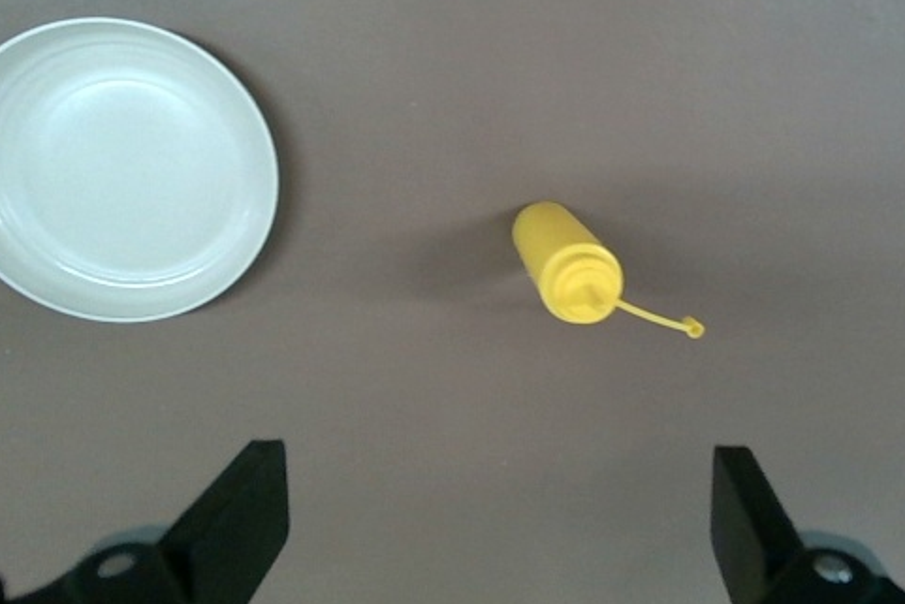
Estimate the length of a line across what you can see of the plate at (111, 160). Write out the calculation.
True span ≈ 19.9 cm
Edges: (112, 19), (112, 320)
Span in pixels = 320 - 19 = 301 px
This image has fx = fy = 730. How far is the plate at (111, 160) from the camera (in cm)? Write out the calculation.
Depth = focal length · true span / span in pixels = 730 · 19.9 / 301 = 48.3 cm
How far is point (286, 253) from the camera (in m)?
0.52
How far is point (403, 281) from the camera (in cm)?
53.8
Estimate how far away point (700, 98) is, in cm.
55.0
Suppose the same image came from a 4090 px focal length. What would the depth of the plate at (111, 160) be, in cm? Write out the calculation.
Depth = focal length · true span / span in pixels = 4090 · 19.9 / 301 = 270.4 cm
